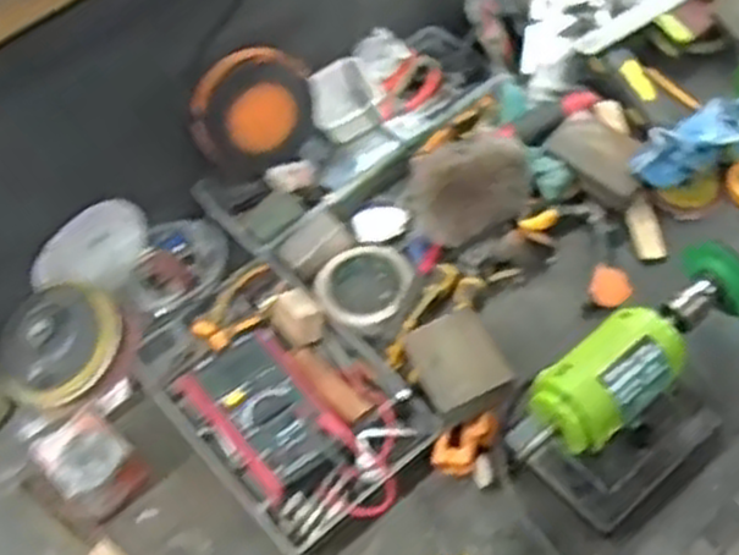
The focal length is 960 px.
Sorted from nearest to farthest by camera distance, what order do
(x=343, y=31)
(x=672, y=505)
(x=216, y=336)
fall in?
(x=672, y=505)
(x=216, y=336)
(x=343, y=31)

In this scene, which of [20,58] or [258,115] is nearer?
[20,58]

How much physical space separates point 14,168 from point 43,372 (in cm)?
18.9

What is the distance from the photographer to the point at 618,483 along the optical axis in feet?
2.650

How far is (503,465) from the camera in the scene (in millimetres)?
820

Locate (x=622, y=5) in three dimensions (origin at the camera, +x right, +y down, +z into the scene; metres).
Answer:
(0.297, -0.319, 1.115)

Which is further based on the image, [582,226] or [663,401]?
[582,226]

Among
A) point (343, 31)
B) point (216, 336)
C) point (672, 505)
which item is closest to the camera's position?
point (672, 505)

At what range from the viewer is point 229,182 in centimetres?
99.4

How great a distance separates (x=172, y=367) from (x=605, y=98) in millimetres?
568

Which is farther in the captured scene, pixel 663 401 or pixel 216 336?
pixel 216 336

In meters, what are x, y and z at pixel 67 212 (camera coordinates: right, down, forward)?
(-0.288, -0.062, 0.928)

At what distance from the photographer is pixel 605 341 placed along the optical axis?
0.773 metres

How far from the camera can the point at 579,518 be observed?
0.796m

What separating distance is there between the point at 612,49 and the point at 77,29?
0.588 meters

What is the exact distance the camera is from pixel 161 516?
852 mm

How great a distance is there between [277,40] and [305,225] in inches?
7.52

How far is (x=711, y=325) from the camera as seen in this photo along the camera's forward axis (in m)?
0.907

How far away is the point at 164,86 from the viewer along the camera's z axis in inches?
35.41

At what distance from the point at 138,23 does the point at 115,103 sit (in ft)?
0.264

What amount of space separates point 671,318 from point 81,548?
21.55 inches

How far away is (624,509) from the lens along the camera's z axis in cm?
80.2

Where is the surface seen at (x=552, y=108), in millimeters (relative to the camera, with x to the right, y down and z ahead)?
(206, -190, 1069)
